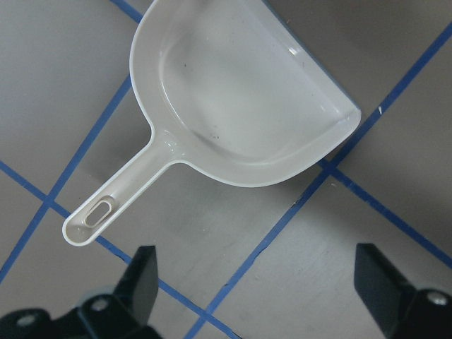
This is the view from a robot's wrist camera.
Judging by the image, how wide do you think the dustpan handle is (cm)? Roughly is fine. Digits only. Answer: 3
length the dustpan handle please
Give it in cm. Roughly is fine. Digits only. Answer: 14
